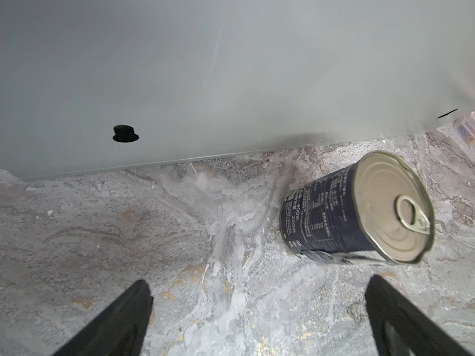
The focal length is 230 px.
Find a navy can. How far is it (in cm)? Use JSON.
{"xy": [356, 208], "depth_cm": 14.4}
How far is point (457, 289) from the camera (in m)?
0.302
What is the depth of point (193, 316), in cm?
18.1
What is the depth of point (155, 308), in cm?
17.3
